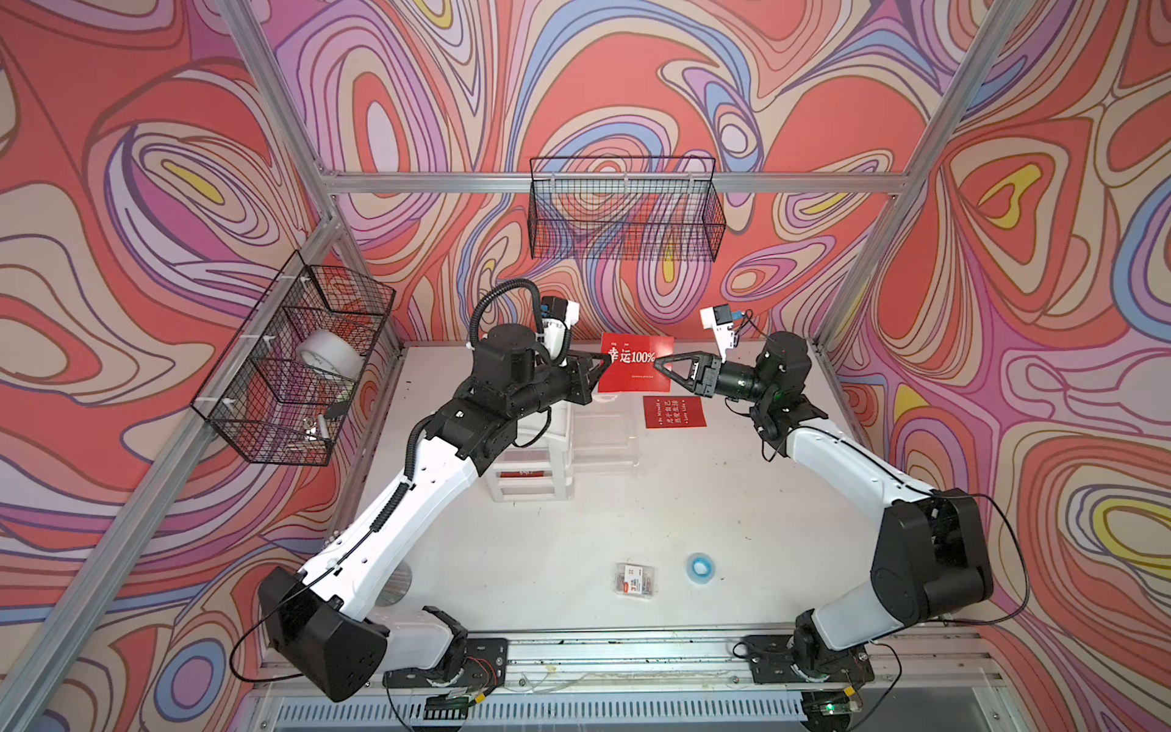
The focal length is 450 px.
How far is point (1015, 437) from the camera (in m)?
0.697
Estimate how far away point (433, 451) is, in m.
0.486
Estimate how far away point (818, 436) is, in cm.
59.0
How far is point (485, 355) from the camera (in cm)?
50.2
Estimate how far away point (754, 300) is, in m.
1.173
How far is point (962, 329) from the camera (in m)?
0.796
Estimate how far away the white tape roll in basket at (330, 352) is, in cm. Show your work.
Real span ~ 11.7 cm
Edge pixels: (298, 340), (362, 365)
Span in the image = sqrt((362 - 298)**2 + (365 - 340)**2) = 69 px
Depth = focal length * real span / span in the image = 450 * 11.7 / 69 = 76.3 cm
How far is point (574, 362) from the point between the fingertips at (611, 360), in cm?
11.1
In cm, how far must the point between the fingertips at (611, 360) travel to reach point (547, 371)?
12.7
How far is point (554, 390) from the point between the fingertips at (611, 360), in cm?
13.1
